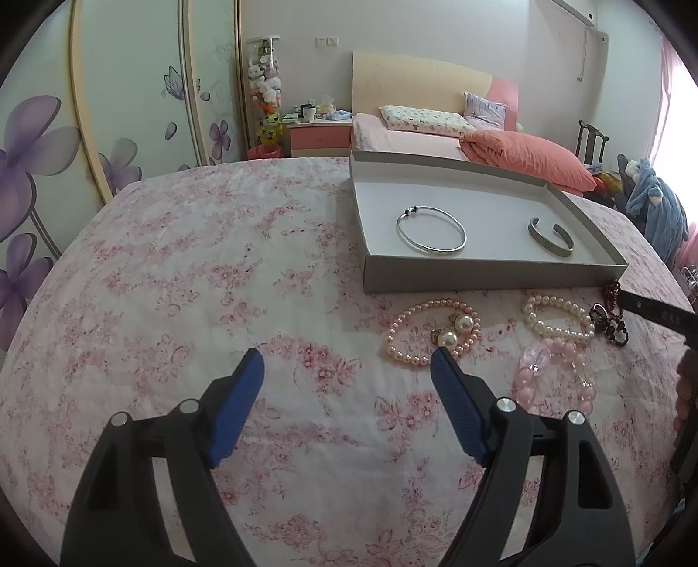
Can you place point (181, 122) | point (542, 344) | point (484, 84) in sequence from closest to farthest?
1. point (542, 344)
2. point (181, 122)
3. point (484, 84)

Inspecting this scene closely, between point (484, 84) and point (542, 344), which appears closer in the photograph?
point (542, 344)

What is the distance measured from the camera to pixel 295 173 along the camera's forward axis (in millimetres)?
345

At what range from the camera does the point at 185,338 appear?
16.1cm

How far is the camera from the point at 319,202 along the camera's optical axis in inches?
11.31

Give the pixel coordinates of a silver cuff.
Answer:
[551,237]

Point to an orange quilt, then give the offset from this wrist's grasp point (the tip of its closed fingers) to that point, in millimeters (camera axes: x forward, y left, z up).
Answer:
(524, 157), offset (835, -838, 637)

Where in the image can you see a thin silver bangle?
[431,236]

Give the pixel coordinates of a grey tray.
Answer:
(480, 275)

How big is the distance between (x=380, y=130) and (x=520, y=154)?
3.036 ft

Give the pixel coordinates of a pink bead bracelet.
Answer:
[563, 375]

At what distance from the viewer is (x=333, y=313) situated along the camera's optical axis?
0.601 ft

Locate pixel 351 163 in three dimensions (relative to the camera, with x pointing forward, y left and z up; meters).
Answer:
(0.300, -0.004, 0.146)

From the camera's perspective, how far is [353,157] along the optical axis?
31.3cm

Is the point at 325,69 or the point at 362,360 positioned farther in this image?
the point at 325,69

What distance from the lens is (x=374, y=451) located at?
12.0cm

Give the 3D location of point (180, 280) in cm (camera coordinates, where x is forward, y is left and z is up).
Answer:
(20.0, 14.6, 0.4)

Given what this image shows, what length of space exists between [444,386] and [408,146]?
1.525m

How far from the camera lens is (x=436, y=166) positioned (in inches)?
12.90

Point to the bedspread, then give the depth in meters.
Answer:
(196,284), 0.198 meters

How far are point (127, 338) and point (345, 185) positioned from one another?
0.945 ft

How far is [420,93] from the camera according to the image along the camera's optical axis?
171.4cm

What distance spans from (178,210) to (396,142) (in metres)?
1.413
